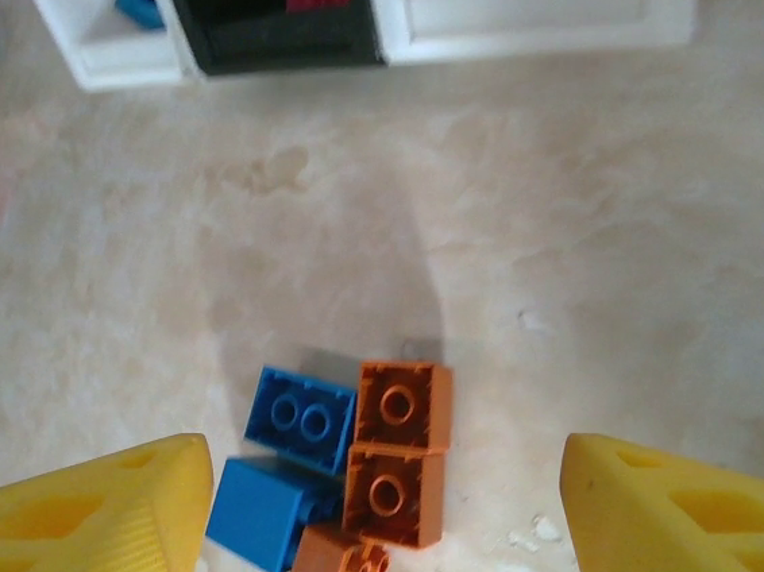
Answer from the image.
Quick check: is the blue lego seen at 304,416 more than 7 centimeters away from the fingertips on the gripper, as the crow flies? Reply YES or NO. YES
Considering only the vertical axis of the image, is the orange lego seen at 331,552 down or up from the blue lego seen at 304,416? down
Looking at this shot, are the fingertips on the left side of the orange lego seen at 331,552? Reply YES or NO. NO
